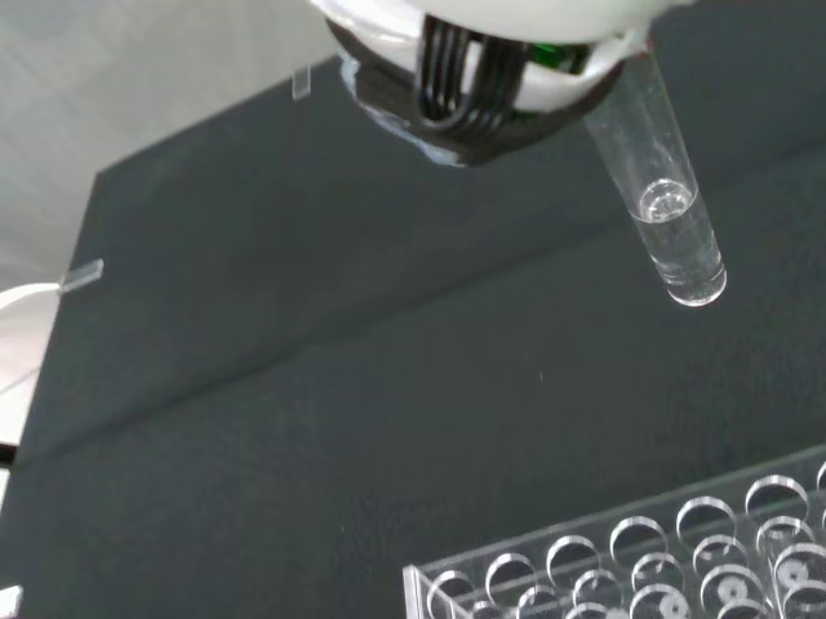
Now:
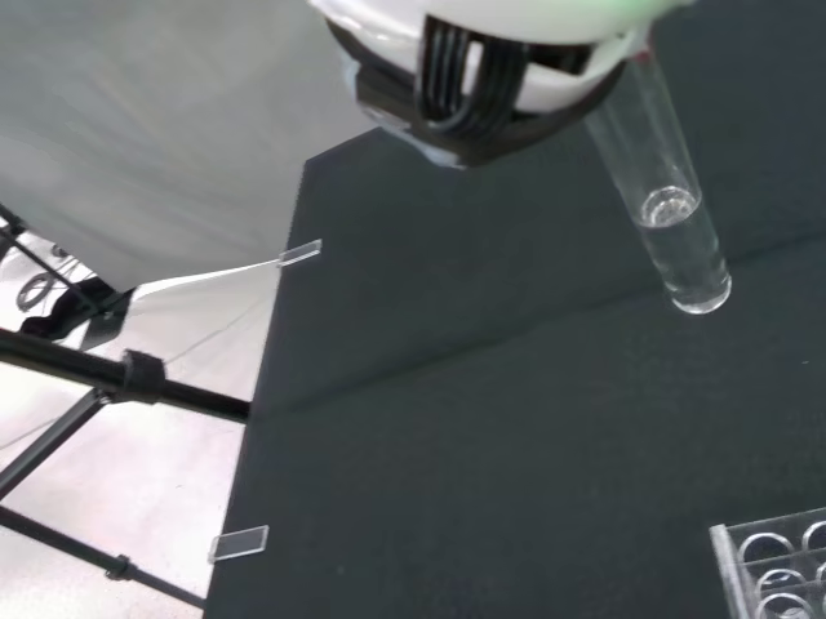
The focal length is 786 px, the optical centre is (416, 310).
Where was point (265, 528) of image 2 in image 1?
[17, 589]
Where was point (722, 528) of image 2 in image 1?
[412, 568]
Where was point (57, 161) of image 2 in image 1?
out of view
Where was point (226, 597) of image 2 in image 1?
out of view
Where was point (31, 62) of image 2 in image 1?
out of view
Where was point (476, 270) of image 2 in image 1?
[253, 291]
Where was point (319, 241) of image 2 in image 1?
[101, 262]
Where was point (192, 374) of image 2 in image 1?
hidden
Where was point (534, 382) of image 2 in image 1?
[298, 410]
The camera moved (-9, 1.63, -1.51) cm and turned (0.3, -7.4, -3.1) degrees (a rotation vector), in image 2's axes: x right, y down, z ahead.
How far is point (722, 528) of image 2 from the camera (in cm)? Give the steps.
Match in image 1: (412, 568)
Lens distortion: small
With the camera's turn undone = (412, 568) rotated by (-0.3, 7.4, 3.1) degrees = (500, 576)
Shift in x = 500 - 722 = -222 px
Pixels from centre = 500 - 416 = 84 px
Depth = (focal length * move right - pixels from centre * move ahead) / shift = (786 * (-9) - 84 * (-1.51)) / (-222) = (-7074 - (-126.84)) / (-222) = -6947.16 / (-222) = 31.3 cm
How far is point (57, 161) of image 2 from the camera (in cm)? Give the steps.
Match in image 1: out of view, so can't triangulate
Estimated depth ≈ 164.5 cm
